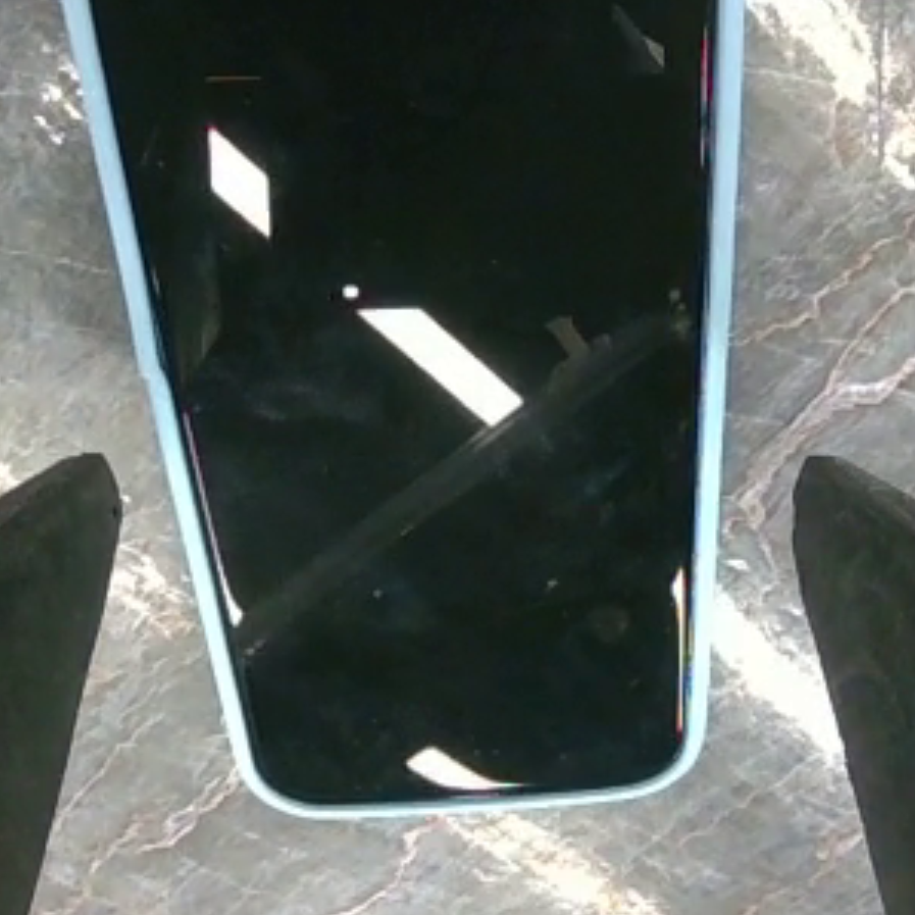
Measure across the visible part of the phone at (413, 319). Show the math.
Actual size ≈ 7.5 cm
Endpoints: (134, 341), (726, 296)
Size in the image = sqrt((726 - 134)^2 + (341 - 296)^2) = 594 px
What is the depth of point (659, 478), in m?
0.165
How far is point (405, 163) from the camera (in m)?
0.141
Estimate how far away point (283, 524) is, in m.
0.167
